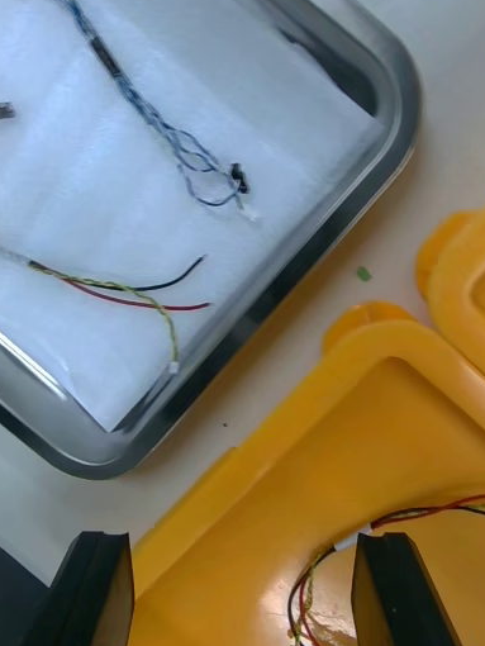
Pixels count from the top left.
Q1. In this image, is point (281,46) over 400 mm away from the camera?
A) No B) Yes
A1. A) No

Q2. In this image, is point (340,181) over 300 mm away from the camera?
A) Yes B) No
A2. B) No

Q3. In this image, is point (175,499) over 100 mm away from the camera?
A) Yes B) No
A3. A) Yes

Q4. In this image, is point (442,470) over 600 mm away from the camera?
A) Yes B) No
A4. B) No

